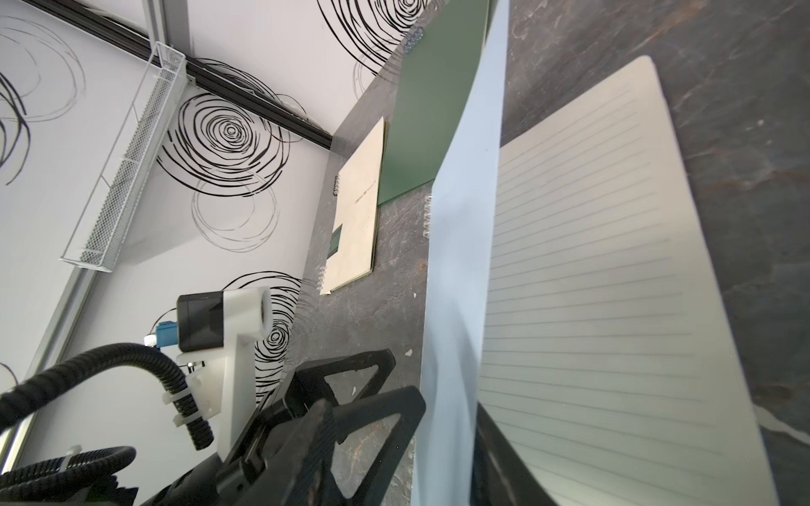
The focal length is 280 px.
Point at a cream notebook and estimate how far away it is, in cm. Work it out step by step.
Pixel: (350, 255)
Endpoints: (345, 284), (368, 134)
Apparent span = √((368 − 345)² + (284 − 134)²) = 152 px
True span ≈ 26.6 cm
Depth = focal length × true span / apparent span = 280 × 26.6 / 152 = 49.0 cm
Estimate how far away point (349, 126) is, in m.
0.70
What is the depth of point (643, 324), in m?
0.14
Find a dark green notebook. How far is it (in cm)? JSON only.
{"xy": [440, 65], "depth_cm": 37.5}
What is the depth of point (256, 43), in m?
0.65
